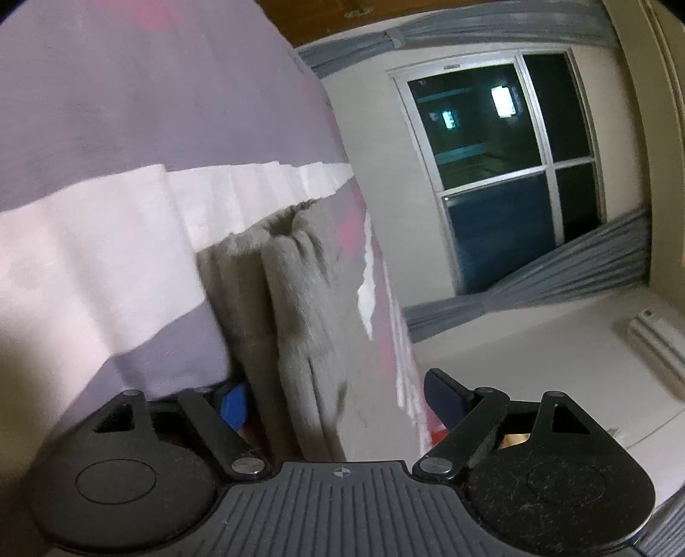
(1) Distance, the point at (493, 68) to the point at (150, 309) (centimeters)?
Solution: 223.5
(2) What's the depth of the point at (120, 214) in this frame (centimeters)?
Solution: 8.6
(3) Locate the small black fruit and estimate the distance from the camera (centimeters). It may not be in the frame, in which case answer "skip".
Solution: skip
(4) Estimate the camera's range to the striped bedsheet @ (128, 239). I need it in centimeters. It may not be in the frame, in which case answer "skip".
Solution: 8.9
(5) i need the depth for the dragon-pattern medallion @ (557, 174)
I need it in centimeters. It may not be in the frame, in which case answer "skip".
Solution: skip
